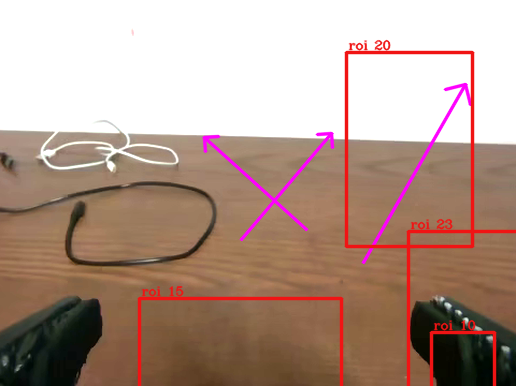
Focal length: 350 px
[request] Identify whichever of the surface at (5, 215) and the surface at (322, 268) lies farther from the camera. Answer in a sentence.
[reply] As for the surface at (5, 215) and the surface at (322, 268), the farther away is the surface at (5, 215).
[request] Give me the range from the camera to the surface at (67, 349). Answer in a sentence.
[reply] The camera is separated from the surface at (67, 349) by 7.8 cm.
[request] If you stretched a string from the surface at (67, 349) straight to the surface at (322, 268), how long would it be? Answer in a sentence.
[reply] The distance of the surface at (67, 349) from the surface at (322, 268) is about 28.7 cm.
